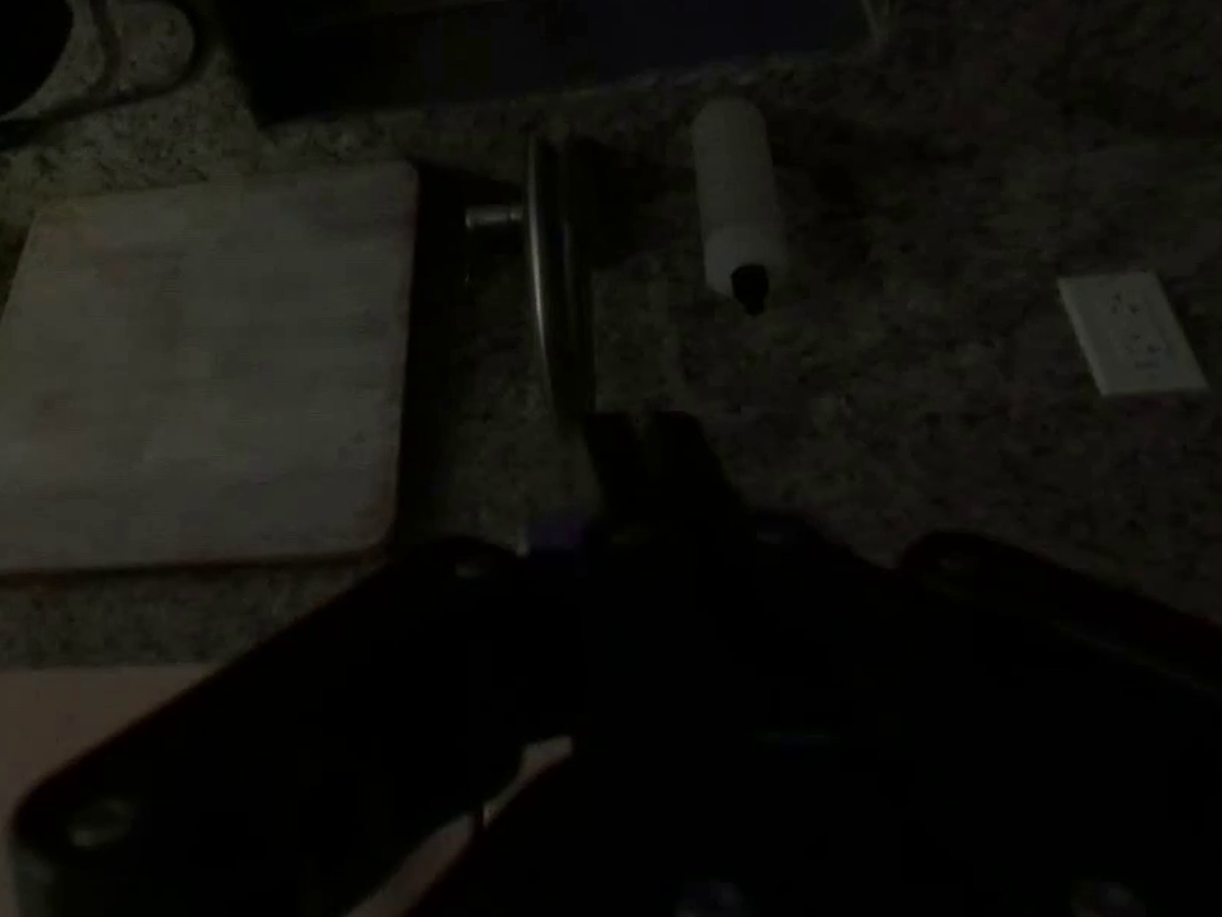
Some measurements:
Question: between the leaning board at (x=201, y=370) and the faucet at (x=553, y=265) which is further from camera
Answer: the leaning board

Question: will need to grip the bottle at (x=737, y=183), how wide is it
Answer: 2.5 inches

Question: Estimate the distance that separates the leaning board at (x=201, y=370) and the bottle at (x=737, y=183).
Answer: 18.1 inches

